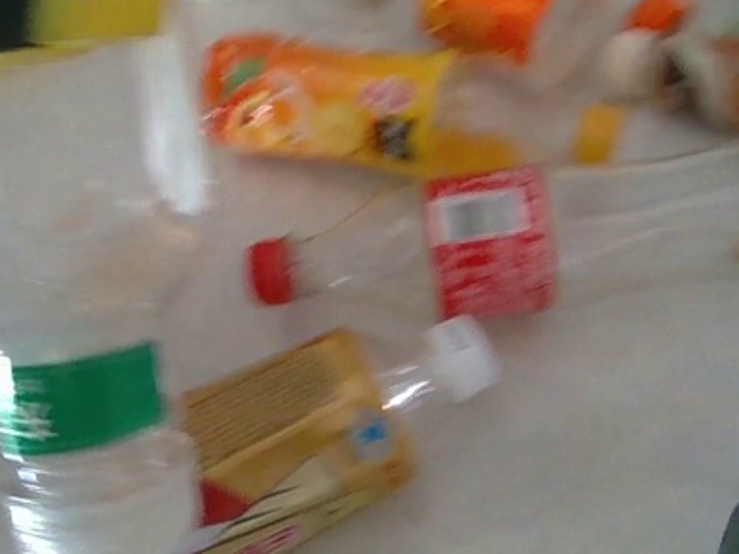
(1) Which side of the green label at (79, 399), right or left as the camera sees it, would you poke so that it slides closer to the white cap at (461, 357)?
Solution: left
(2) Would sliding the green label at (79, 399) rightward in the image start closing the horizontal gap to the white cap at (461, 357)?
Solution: yes
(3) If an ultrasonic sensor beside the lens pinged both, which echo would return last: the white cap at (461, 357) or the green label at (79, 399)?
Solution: the white cap
